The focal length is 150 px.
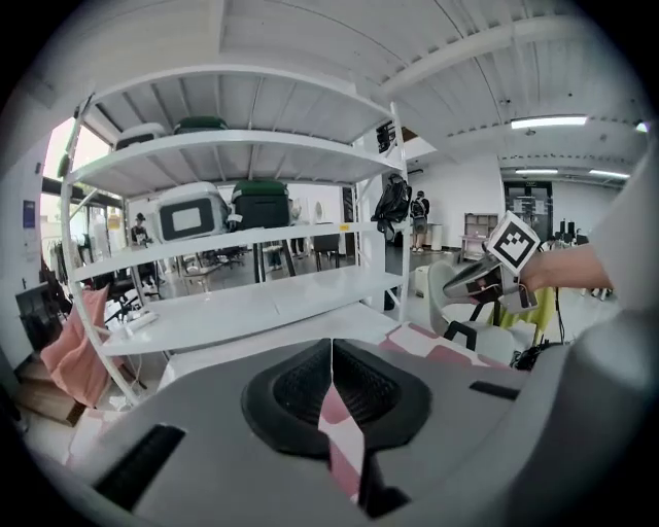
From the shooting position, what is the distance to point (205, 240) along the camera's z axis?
0.479m

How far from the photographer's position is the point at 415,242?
3.860 meters

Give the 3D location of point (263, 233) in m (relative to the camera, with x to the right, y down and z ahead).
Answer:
(-0.272, -0.116, 0.587)

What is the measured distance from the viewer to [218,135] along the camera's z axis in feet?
1.383

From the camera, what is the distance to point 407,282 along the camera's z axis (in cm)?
115.6

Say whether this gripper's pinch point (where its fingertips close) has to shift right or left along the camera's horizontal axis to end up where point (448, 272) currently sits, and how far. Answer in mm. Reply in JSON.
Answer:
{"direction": "right", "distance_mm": 691}

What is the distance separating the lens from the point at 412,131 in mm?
1975

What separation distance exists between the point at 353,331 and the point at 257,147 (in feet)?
4.487

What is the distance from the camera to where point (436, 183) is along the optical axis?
3554 millimetres

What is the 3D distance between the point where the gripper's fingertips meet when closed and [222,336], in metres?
0.695

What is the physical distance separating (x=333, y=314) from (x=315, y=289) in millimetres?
598

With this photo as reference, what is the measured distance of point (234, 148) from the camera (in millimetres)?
568

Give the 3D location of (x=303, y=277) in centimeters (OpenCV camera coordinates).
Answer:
(-23.4, 13.0, 128.5)

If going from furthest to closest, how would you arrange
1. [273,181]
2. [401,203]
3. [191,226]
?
[401,203] → [273,181] → [191,226]

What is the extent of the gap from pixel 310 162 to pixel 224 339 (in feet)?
3.456

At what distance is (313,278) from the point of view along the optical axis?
1237 millimetres

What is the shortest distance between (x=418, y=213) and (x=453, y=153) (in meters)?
1.718

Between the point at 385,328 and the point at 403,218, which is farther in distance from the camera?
the point at 385,328

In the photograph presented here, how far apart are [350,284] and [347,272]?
323 millimetres

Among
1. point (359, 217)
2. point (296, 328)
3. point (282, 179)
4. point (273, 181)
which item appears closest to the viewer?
point (273, 181)

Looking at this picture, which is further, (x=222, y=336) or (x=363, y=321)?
(x=363, y=321)

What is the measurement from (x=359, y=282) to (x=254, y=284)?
0.804 metres

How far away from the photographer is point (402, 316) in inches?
48.29

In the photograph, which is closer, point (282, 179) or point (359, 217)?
point (282, 179)

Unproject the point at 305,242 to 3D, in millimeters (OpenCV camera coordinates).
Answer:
(-710, -540, 4206)

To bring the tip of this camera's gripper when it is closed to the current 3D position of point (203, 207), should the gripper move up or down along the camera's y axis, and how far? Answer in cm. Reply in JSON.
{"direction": "up", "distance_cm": 28.1}

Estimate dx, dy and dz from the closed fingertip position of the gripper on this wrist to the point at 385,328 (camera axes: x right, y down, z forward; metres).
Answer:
(0.446, 0.507, 1.089)
